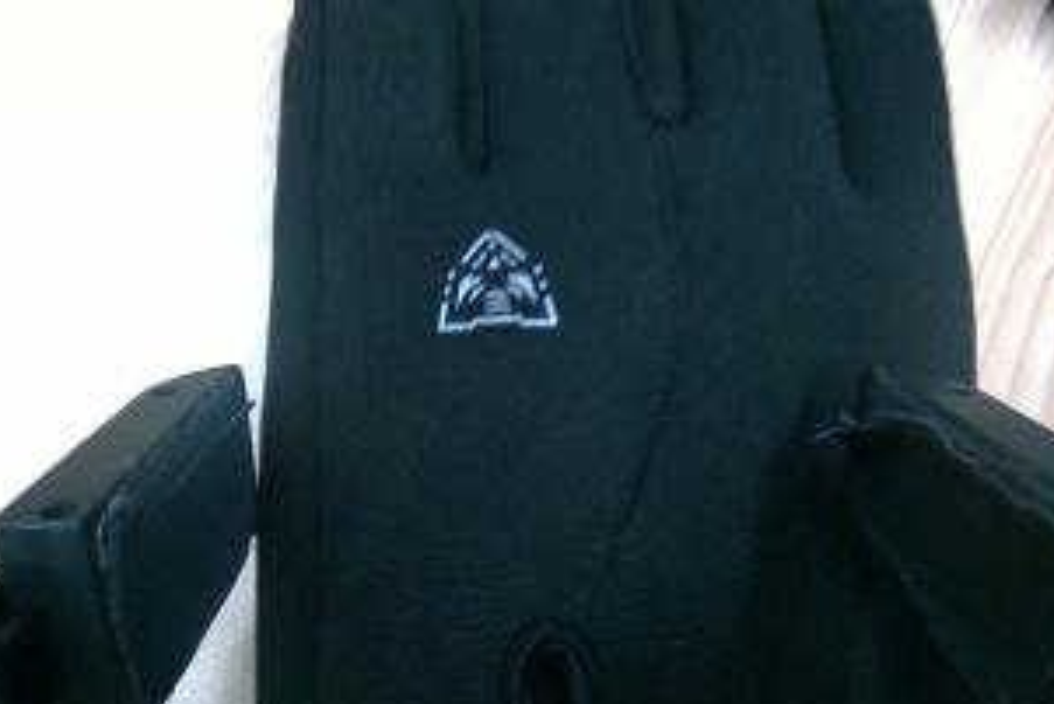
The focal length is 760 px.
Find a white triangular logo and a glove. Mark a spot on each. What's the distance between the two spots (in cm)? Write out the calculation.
White triangular logo: at (495, 288), depth ≈ 11.2 cm
Glove: at (621, 236), depth ≈ 11.8 cm
Offset across the image ≈ 2.2 cm
Depth offset = 11.8 - 11.2 = 0.6 cm
Total distance = sqrt(offset across the image^2 + depth offset^2) = sqrt(2.2^2 + 0.6^2) = 2.3 cm
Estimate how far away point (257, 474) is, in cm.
10.4
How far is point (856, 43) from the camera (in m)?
0.145
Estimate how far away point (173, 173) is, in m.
0.133
